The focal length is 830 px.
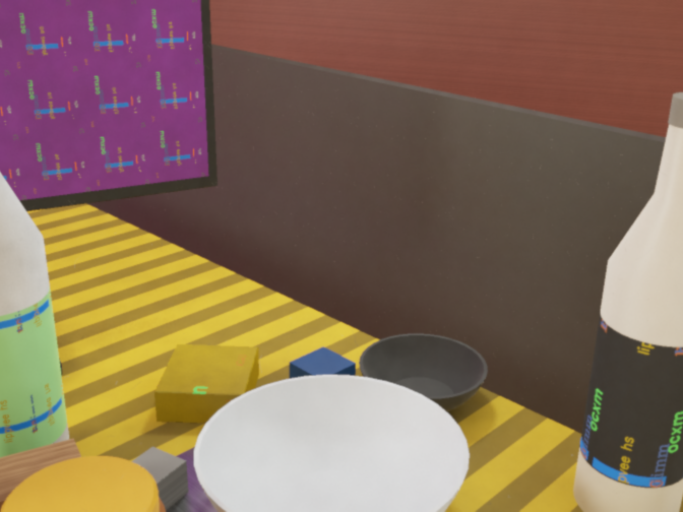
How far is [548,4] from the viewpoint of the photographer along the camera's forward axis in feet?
8.087

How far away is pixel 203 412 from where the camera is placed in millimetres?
695

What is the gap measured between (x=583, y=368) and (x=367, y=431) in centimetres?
38.1

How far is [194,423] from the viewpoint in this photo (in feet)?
2.298

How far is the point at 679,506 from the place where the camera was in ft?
1.933

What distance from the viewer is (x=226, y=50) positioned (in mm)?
1237

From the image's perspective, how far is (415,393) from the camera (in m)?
0.642

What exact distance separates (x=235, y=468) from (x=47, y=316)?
17.0 cm

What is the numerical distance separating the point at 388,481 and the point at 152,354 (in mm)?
293

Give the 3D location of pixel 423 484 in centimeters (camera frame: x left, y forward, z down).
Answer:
(-5.9, 60.2, 16.5)

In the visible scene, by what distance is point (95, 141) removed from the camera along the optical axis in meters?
0.771

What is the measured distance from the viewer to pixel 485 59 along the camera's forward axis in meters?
2.574

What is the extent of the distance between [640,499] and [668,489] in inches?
0.79

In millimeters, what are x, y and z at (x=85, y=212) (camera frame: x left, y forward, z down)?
(351, 1163, -59)

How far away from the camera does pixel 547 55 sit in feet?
8.265

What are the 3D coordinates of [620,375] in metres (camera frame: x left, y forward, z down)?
(-0.184, 0.545, 0.079)
